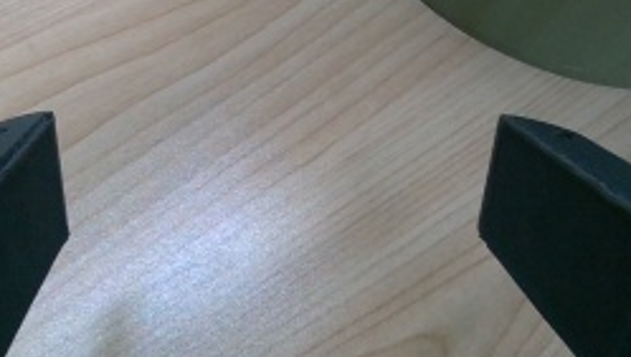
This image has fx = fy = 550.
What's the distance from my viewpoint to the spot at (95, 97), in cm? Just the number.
15
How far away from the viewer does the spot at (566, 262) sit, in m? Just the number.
0.09
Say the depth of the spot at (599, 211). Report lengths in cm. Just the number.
8
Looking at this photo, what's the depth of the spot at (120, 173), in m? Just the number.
0.14
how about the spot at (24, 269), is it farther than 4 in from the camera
no
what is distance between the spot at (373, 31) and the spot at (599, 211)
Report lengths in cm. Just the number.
12
